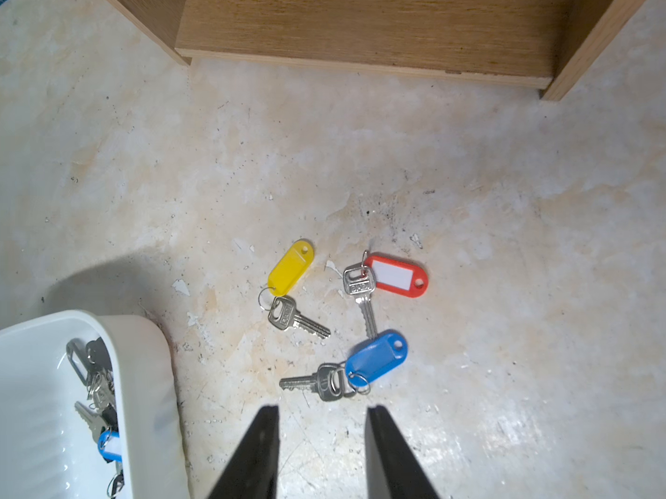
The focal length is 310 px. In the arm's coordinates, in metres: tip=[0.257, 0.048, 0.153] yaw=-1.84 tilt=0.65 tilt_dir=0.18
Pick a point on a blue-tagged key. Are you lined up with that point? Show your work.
Blue-tagged key: pixel (385, 353)
Where the gripper would land if it went straight down: (372, 344)
Error right in the image ≈ 0.009 m
Error up in the image ≈ -0.006 m
Image right, in the arm's axes = (cos(yaw), sin(yaw)) = (cos(-1.84), sin(-1.84)) = (-0.266, -0.964)
Image up, in the arm's axes = (-sin(yaw), cos(yaw)) = (0.964, -0.266)
Move = error right × image right + error up × image up = 0.009 × (-0.266, -0.964) + (-0.006) × (0.964, -0.266) = (-0.008, -0.007) m
New position = tip + move = (0.257, 0.048) + (-0.008, -0.007) = (0.249, 0.041) m
Length of the move = √((-0.008)² + (-0.007)²) = 0.011 m
Lined up (within 0.02 m)? 0.011 < 0.02, so yes
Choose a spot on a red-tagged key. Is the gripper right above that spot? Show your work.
Red-tagged key: pixel (400, 276)
Where the gripper would land if it went straight down: (372, 344)
Error right in the image ≈ 0.020 m
Error up in the image ≈ 0.046 m
Image right, in the arm's axes = (cos(yaw), sin(yaw)) = (cos(-1.84), sin(-1.84)) = (-0.266, -0.964)
Image up, in the arm's axes = (-sin(yaw), cos(yaw)) = (0.964, -0.266)
Move = error right × image right + error up × image up = 0.020 × (-0.266, -0.964) + 0.046 × (0.964, -0.266) = (0.039, -0.032) m
New position = tip + move = (0.257, 0.048) + (0.039, -0.032) = (0.296, 0.016) m
Length of the move = √(0.039² + (-0.032)²) = 0.050 m
Lined up (within 0.02 m)? 0.050 ≥ 0.02, so no
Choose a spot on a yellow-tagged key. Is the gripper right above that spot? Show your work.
Yellow-tagged key: pixel (297, 258)
Where the gripper would land if it went straight down: (372, 344)
Error right in the image ≈ -0.058 m
Error up in the image ≈ 0.060 m
Image right, in the arm's axes = (cos(yaw), sin(yaw)) = (cos(-1.84), sin(-1.84)) = (-0.266, -0.964)
Image up, in the arm's axes = (-sin(yaw), cos(yaw)) = (0.964, -0.266)
Move = error right × image right + error up × image up = -0.058 × (-0.266, -0.964) + 0.060 × (0.964, -0.266) = (0.073, 0.040) m
New position = tip + move = (0.257, 0.048) + (0.073, 0.040) = (0.330, 0.088) m
Length of the move = √(0.073² + 0.040²) = 0.083 m
Lined up (within 0.02 m)? 0.083 ≥ 0.02, so no
